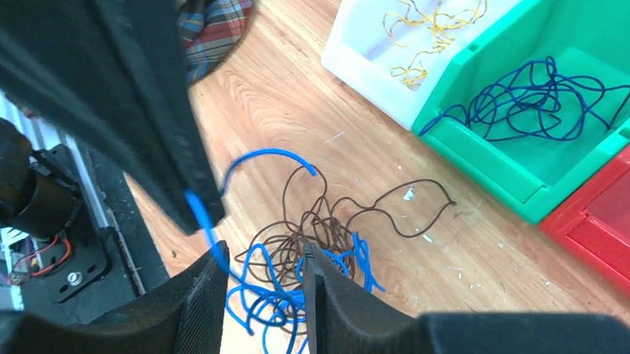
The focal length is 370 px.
**Would the gripper have to move left or right to meet the green bin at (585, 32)?**
right

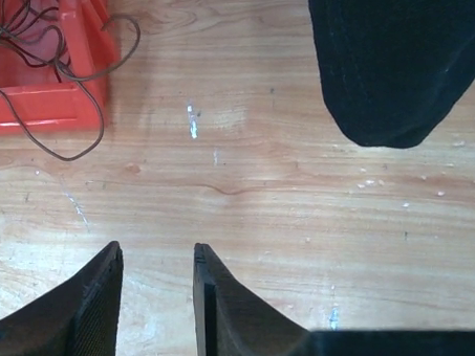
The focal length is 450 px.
**Would the gripper have to move left or right to meet the black garment at (417, 9)?**
right

